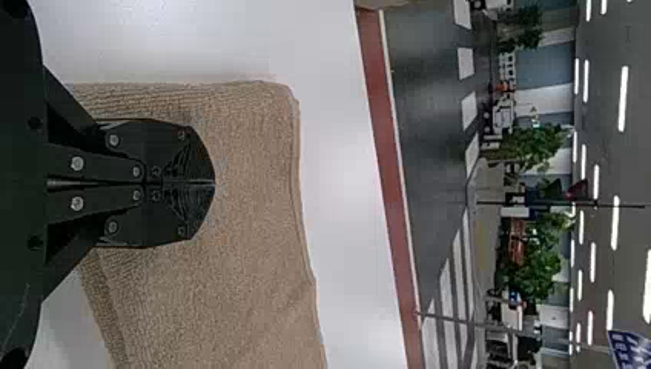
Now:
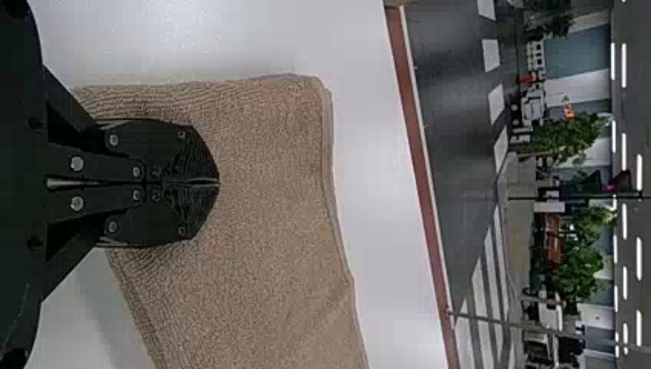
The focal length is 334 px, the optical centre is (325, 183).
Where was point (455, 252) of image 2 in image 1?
[424, 254]
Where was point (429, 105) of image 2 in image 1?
[404, 109]
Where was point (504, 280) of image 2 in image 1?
[470, 281]
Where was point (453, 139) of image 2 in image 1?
[426, 143]
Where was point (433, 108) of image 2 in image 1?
[408, 112]
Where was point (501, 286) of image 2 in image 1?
[467, 287]
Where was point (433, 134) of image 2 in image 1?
[407, 138]
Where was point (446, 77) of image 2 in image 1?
[421, 83]
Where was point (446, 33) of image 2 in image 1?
[423, 39]
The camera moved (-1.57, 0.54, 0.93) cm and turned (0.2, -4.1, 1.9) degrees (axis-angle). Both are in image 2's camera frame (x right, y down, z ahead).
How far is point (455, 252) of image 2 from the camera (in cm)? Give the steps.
Match in image 1: (424, 254)
Lens distortion: small
Corrected for the turn = (424, 254) rotated by (-0.2, 4.1, -1.9) degrees = (453, 253)
Parallax in x = 453 - 455 = -2 px, too small to triangulate
Depth ≈ 335.9 cm
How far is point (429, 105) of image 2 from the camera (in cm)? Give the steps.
Match in image 1: (404, 109)
Lens distortion: small
Corrected for the turn = (404, 109) rotated by (-0.2, 4.1, -1.9) degrees = (427, 106)
Parallax in x = 427 - 429 = -2 px, too small to triangulate
Depth ≈ 293.1 cm
